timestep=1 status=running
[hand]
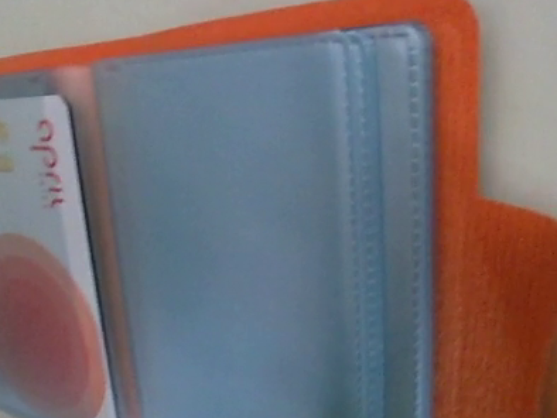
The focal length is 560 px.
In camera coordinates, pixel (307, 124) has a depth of 9 centimetres.
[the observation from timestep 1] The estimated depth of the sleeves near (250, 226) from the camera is 10 centimetres.
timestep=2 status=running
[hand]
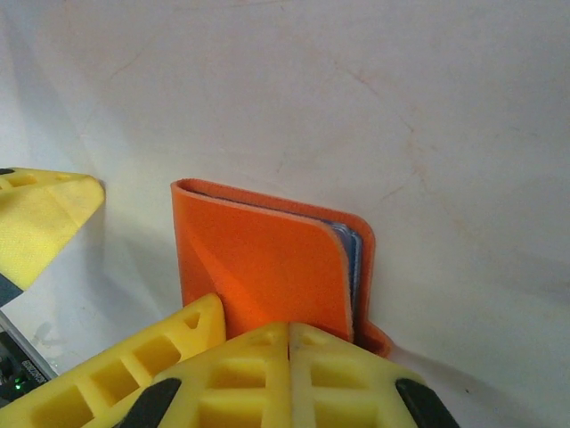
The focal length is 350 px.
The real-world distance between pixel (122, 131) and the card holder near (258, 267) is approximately 9 centimetres.
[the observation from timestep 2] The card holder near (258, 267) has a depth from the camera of 10 centimetres.
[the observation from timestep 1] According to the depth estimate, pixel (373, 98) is 8 centimetres from the camera.
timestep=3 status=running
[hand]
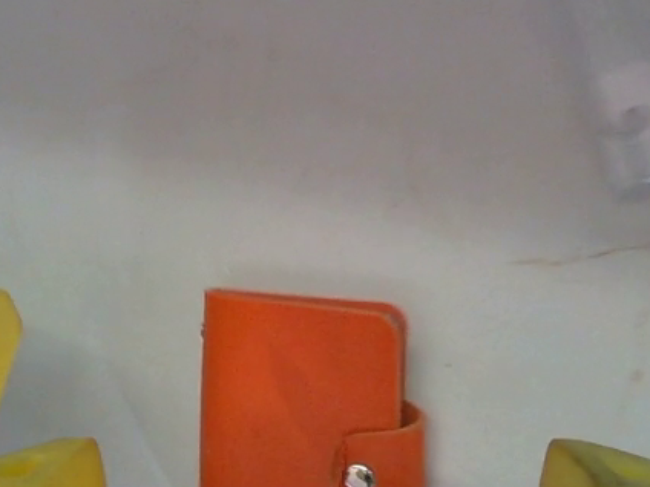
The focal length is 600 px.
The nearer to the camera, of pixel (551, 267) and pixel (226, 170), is pixel (551, 267).
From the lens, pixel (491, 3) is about 18 centimetres away.
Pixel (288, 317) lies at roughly 19 centimetres from the camera.
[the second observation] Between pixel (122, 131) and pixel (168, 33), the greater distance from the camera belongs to pixel (122, 131).
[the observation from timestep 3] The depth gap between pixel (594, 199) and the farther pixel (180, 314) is 6 centimetres.
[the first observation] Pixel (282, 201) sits 9 centimetres from the camera.
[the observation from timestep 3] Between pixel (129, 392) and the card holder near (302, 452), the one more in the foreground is the card holder near (302, 452).
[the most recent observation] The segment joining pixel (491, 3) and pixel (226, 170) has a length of 10 centimetres.
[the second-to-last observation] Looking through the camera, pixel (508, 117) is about 7 centimetres away.
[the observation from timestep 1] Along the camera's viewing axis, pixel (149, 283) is 12 centimetres out.
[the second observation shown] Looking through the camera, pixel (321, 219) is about 10 centimetres away.
